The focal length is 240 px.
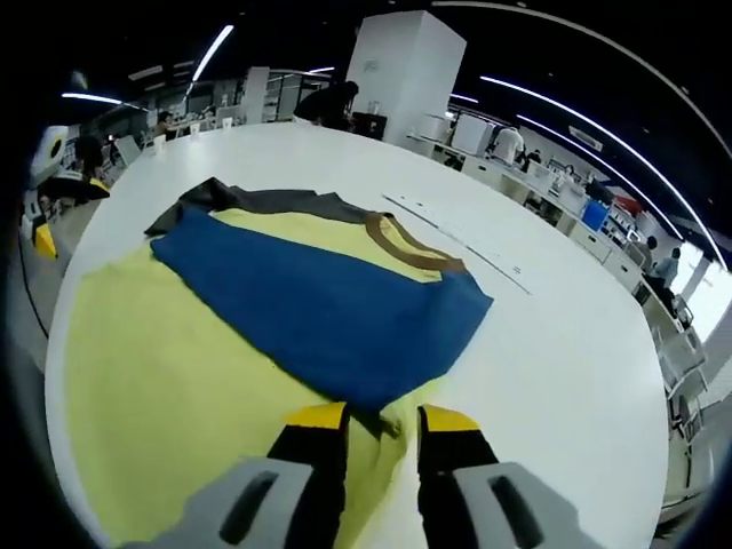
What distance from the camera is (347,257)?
0.777ft

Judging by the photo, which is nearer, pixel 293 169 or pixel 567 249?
pixel 293 169

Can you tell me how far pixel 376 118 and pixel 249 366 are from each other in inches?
108.40

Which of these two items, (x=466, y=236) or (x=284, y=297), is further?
(x=466, y=236)

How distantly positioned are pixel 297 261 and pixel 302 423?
0.162 m

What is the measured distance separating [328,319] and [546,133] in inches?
262.86

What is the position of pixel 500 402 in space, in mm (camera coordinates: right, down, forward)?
(93, 83, 155)

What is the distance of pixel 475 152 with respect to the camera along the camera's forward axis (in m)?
1.875

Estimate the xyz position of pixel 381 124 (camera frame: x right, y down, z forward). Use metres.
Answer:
(0.031, -1.849, 2.156)

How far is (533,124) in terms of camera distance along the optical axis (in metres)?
3.844

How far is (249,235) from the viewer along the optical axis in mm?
233

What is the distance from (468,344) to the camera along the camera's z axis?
192 mm

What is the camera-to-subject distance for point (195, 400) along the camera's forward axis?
0.105 meters

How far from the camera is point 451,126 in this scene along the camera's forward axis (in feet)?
6.408

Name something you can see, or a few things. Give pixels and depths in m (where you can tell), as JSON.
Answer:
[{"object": "white pillar", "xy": [407, 69]}, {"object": "garment", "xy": [206, 332], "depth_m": 0.142}, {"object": "thin pale strip", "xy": [456, 243], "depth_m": 0.334}, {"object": "blue panel", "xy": [326, 309], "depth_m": 0.180}, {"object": "brown collar", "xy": [407, 246], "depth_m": 0.278}]

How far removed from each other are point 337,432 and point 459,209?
1.529 feet

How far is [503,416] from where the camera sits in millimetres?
145

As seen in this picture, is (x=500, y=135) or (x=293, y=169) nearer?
(x=293, y=169)
